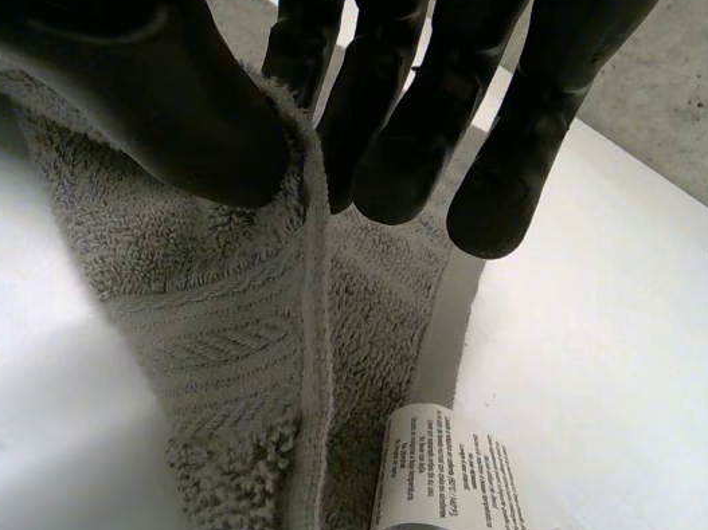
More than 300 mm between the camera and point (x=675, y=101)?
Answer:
yes
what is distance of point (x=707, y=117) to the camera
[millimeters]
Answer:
573 mm
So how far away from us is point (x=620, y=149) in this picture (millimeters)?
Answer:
606 mm
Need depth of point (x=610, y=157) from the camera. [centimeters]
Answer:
58.8 cm
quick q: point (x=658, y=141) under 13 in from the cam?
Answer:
no
